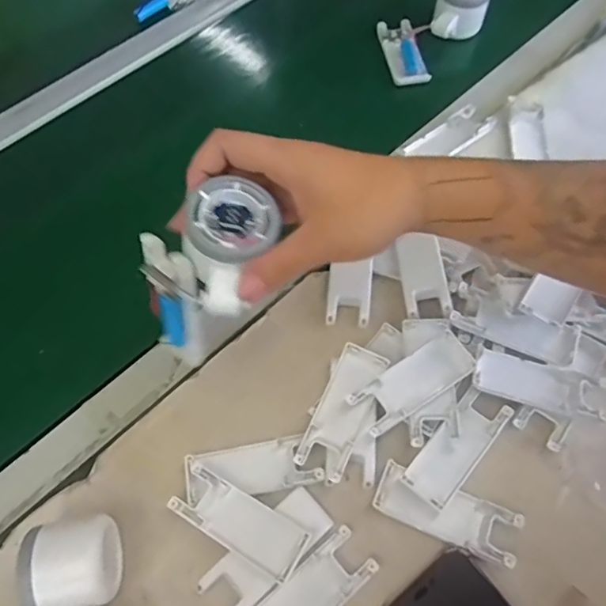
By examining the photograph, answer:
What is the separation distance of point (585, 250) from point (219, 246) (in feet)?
0.730

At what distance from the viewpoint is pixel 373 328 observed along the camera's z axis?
0.474m

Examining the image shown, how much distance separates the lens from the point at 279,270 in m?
0.329

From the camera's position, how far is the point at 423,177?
33.3 cm

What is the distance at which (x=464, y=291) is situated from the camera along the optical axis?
466 mm

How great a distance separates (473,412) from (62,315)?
555 millimetres

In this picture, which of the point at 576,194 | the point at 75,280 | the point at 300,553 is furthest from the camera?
the point at 75,280

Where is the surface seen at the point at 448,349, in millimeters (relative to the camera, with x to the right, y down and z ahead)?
(119, 38, 438)

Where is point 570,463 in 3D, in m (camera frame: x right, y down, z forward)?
(0.210, 0.127, 0.422)

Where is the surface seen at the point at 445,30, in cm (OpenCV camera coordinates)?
(16.6, -31.9, 62.8)

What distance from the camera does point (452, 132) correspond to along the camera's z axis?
0.561 metres

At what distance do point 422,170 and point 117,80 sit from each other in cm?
50.3

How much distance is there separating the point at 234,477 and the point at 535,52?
59.6cm

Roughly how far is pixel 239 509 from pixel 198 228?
214mm

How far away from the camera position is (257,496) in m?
0.414

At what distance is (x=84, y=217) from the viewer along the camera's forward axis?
29.24 inches

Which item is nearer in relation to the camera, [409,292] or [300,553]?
[300,553]

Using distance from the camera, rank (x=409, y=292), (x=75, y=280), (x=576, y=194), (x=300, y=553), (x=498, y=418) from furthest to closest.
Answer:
(x=75, y=280) > (x=409, y=292) > (x=498, y=418) > (x=300, y=553) > (x=576, y=194)

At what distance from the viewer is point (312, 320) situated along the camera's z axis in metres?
0.481

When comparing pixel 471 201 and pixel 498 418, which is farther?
pixel 498 418

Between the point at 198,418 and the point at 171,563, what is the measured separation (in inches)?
4.32

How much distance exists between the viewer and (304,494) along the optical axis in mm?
414

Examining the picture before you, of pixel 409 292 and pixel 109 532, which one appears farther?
pixel 409 292
